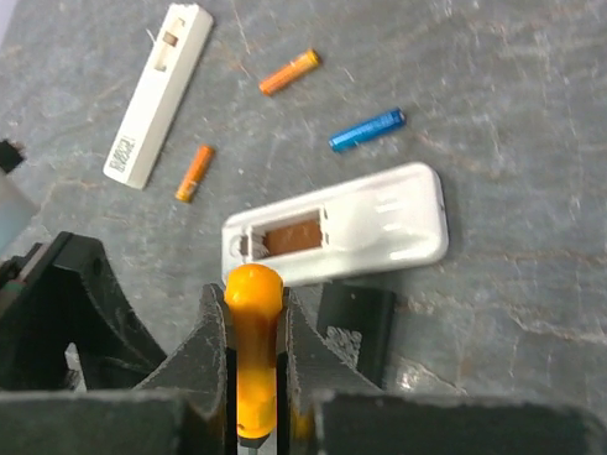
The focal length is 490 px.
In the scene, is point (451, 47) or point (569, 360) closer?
point (569, 360)

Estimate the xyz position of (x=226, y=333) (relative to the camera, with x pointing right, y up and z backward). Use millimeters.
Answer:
(-18, -25, -114)

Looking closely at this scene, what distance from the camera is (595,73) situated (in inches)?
8.77

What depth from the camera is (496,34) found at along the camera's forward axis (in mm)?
252

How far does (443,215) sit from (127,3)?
396 mm

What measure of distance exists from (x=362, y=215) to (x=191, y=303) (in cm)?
14.1

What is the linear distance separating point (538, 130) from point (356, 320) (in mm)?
121

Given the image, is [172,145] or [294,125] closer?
[294,125]

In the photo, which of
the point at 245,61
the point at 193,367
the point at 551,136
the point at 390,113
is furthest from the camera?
the point at 245,61

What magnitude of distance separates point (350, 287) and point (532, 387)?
0.09 metres

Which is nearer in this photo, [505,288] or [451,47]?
[505,288]

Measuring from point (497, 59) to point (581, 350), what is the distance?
0.466 feet

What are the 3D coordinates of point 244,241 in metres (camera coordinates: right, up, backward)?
(-0.035, -0.008, -0.280)

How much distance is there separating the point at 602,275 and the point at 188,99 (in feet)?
0.98

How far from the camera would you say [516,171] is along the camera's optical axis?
0.23m

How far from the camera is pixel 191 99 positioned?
37.3cm

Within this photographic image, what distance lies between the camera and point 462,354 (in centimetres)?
22.1

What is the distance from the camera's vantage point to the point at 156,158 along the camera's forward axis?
0.38m

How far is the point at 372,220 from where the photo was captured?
0.24 metres

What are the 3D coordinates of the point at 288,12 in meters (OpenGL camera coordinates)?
(-0.011, 0.149, -0.338)

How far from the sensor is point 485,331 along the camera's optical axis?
0.718 ft

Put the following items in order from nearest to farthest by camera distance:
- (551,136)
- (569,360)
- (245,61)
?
(569,360)
(551,136)
(245,61)

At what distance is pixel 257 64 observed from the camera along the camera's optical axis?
1.121 ft
